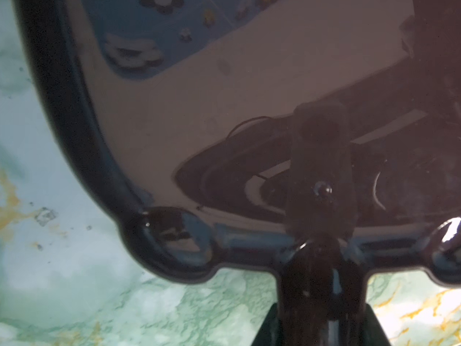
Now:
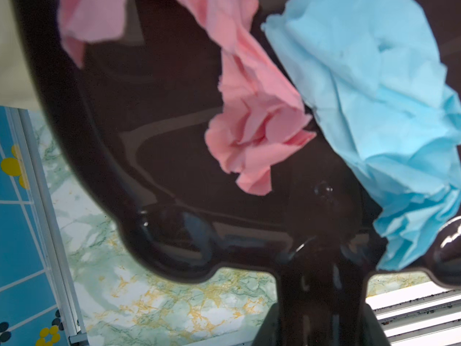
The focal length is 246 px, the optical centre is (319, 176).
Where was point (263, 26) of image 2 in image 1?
out of view
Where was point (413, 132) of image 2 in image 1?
moved
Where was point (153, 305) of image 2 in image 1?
out of view
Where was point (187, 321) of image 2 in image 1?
out of view
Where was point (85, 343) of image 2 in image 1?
out of view
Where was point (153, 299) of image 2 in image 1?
out of view
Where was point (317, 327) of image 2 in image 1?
on the gripper
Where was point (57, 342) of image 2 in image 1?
out of view
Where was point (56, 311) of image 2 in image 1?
out of view
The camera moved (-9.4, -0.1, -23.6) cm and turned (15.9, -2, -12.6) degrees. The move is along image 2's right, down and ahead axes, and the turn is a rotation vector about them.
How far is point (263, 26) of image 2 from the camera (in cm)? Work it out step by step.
Match in image 1: out of view, so can't triangulate
Estimated depth ≈ 6.4 cm
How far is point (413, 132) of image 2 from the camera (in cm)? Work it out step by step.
Match in image 1: it moved, so can't triangulate
Estimated depth ≈ 6.4 cm
